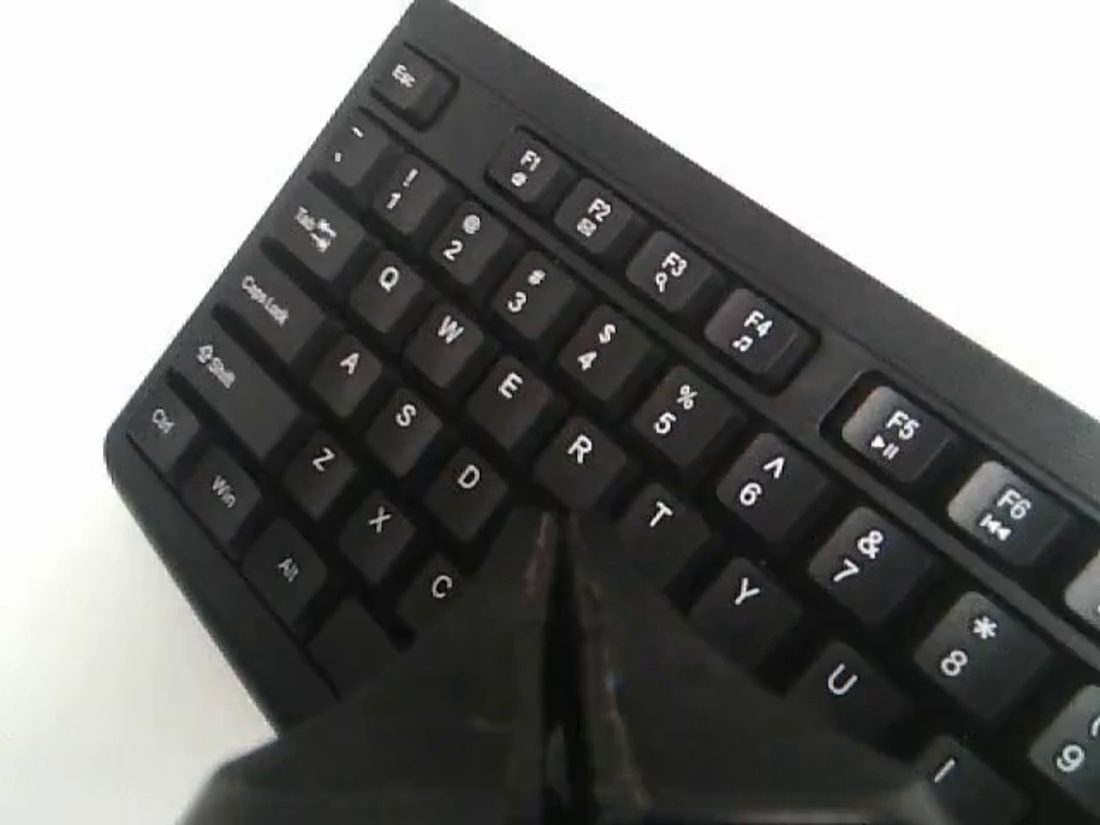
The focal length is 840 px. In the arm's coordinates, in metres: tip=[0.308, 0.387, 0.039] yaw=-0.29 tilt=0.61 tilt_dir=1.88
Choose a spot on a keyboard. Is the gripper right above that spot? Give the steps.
Keyboard: pixel (494, 305)
Spot straight below the gripper: (621, 593)
Error right in the image ≈ -0.027 m
Error up in the image ≈ 0.055 m
Image right, in the arm's axes = (cos(yaw), sin(yaw)) = (cos(-0.29), sin(-0.29)) = (0.958, -0.286)
Image up, in the arm's axes = (-sin(yaw), cos(yaw)) = (0.286, 0.958)
Move = error right · image right + error up · image up = -0.027 · (0.958, -0.286) + 0.055 · (0.286, 0.958) = (-0.010, 0.060) m
Goal = tip + move = (0.308, 0.387) + (-0.010, 0.060) = (0.298, 0.447) m
Distance to move = √((-0.010)² + 0.060²) = 0.061 m
Lined up (within 0.02 m)? 0.061 ≥ 0.02, so no
